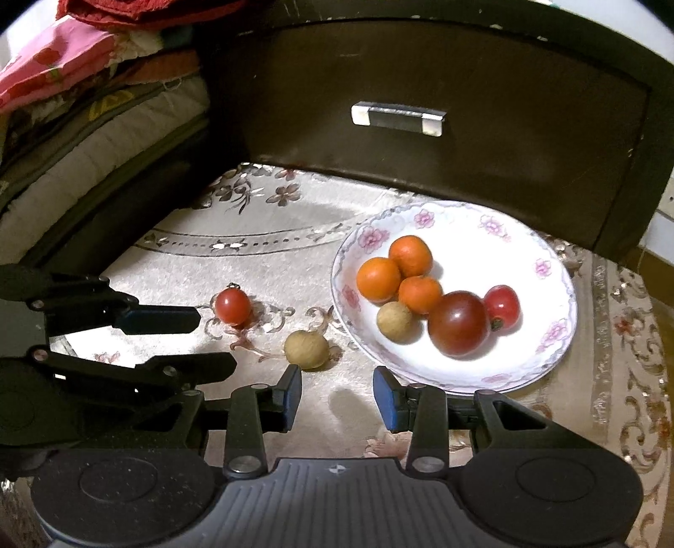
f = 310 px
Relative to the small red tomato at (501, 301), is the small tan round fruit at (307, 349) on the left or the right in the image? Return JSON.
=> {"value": "left"}
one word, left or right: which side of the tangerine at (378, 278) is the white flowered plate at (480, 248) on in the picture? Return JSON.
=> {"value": "right"}
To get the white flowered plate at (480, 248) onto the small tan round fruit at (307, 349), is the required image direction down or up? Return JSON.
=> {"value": "down"}
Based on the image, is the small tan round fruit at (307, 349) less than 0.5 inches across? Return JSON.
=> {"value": false}
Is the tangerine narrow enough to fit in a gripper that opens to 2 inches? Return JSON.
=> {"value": true}
